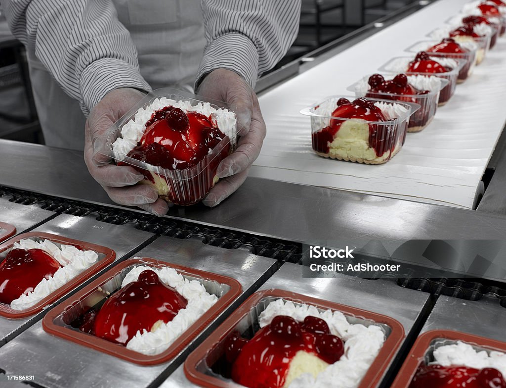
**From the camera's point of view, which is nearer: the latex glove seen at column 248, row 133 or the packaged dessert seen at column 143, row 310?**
The packaged dessert

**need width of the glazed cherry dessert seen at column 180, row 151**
Approximately 102 millimeters

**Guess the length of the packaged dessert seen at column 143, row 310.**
Approximately 155 millimeters

